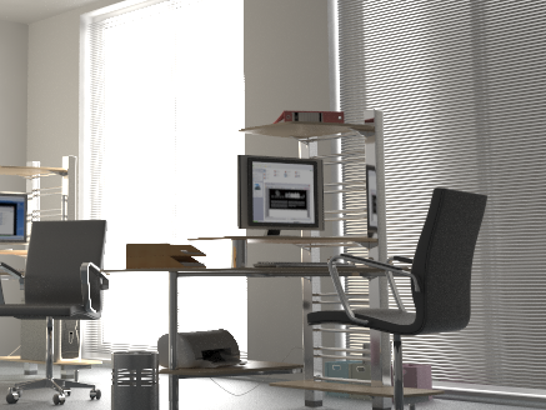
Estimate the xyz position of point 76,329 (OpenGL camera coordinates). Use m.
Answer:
(-1.33, -0.84, -7.50)

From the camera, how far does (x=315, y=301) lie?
6.14m

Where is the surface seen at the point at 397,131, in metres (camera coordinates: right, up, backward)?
(0.77, 0.45, -6.92)

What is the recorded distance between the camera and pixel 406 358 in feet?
22.4

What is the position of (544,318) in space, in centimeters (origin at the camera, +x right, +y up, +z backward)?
(145, -60, -619)

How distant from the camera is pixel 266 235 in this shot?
224 inches

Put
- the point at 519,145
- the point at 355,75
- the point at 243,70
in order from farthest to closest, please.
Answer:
1. the point at 243,70
2. the point at 355,75
3. the point at 519,145

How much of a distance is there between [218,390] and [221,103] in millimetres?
2210

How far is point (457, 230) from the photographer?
15.7 feet

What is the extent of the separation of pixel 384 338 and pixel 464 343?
913 mm

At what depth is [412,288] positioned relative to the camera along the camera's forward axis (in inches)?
182

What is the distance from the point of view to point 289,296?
742cm

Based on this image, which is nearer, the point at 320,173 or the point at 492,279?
the point at 320,173

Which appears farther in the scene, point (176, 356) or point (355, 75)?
point (355, 75)

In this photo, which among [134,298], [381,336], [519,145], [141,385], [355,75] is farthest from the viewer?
[134,298]

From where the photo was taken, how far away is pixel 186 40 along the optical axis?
28.0 ft

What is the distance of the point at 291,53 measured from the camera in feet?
24.6

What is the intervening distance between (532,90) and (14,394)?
3346 mm

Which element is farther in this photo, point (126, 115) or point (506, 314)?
point (126, 115)

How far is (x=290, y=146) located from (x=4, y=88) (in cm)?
335

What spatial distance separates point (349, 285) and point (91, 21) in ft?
12.0

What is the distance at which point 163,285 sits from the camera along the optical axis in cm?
863

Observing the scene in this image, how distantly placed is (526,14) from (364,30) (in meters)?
1.17
